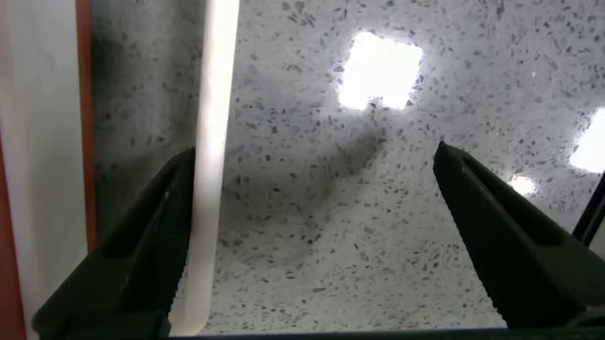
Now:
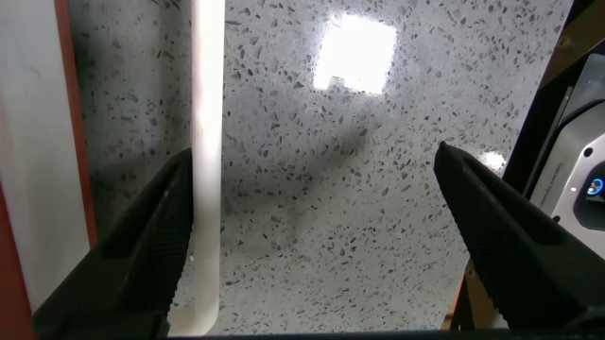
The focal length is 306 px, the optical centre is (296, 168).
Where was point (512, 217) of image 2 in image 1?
on the gripper
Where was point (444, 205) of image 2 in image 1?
hidden
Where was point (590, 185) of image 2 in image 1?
out of view
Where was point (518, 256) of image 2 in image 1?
on the gripper
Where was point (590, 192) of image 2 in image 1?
out of view
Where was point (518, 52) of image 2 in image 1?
out of view
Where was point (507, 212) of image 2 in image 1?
on the gripper
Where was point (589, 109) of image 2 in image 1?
out of view
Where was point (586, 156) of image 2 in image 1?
out of view
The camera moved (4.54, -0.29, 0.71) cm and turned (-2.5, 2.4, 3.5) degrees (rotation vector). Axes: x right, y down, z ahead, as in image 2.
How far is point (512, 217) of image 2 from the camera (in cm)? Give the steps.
In image 1: it moves with the camera, so can't triangulate
Estimated depth ≈ 8.4 cm
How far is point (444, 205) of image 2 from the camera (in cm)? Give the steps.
In image 1: hidden, so can't triangulate
Estimated depth ≈ 18.5 cm
